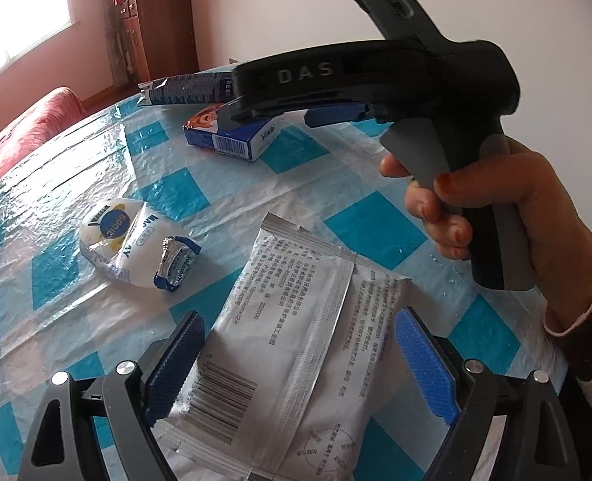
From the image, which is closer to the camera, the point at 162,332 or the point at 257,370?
the point at 257,370

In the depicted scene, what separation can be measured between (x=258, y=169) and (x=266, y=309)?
4.90 inches

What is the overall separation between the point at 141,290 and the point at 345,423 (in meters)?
0.13

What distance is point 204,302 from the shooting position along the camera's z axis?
5.52 inches

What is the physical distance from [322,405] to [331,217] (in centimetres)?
12.2

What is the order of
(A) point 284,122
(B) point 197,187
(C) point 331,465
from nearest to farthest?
(C) point 331,465
(B) point 197,187
(A) point 284,122

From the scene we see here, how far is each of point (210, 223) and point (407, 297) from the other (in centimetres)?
13.5

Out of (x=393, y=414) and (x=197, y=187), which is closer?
(x=393, y=414)

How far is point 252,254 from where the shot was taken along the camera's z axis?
0.474ft

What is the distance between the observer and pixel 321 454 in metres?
0.08

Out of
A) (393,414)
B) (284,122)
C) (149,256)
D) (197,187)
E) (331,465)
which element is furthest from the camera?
(284,122)

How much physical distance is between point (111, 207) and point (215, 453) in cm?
16.1

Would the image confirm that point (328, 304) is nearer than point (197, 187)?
Yes

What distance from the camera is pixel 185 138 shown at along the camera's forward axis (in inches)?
9.06

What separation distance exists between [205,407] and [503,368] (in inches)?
6.98

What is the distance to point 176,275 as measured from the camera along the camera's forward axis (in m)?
0.14

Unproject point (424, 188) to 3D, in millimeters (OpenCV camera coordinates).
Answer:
(74, -30, 138)

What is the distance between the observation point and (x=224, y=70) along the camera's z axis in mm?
346

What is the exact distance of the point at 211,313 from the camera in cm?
13.7

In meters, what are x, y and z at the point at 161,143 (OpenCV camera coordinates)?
(-0.133, -0.096, 0.225)

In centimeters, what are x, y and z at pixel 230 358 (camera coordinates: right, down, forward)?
(-2.8, 5.1, 10.3)

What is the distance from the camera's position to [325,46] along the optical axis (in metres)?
0.08

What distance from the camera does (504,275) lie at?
0.372ft
